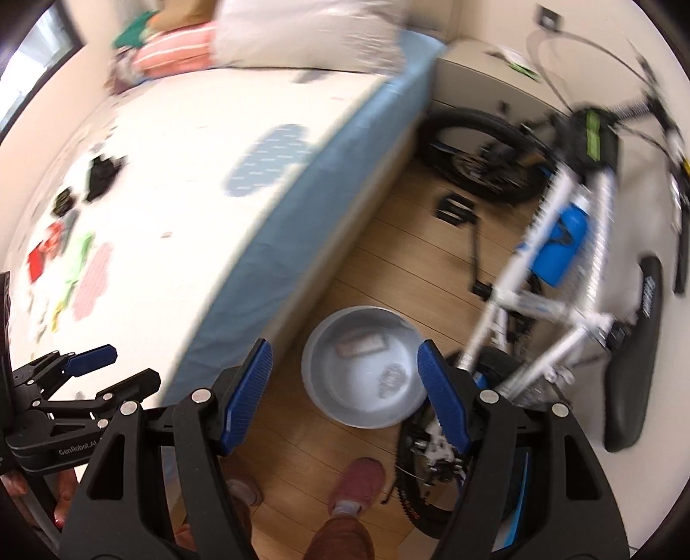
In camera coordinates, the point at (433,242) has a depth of 32 inches.
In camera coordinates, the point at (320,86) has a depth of 17 inches.
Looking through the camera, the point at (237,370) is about 4 inches away.
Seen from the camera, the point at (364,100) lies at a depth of 16 inches.
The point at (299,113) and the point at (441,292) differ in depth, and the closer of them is the point at (299,113).
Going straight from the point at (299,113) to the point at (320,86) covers 4 inches.
